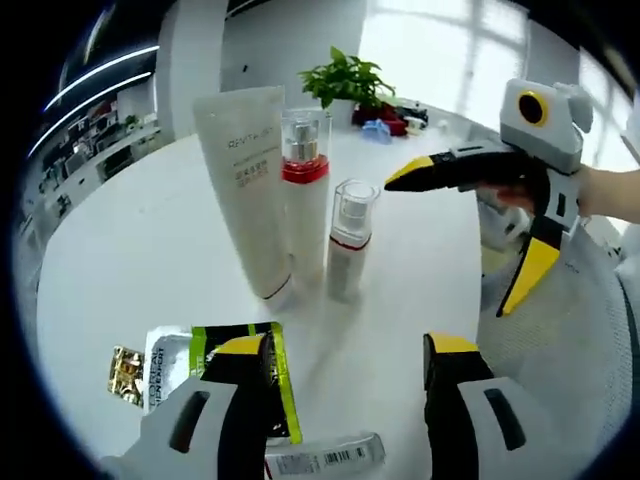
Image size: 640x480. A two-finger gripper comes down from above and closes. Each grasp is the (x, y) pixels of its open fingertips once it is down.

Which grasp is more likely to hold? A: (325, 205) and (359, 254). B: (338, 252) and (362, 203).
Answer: B

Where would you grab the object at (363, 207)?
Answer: [[322, 223], [381, 229]]

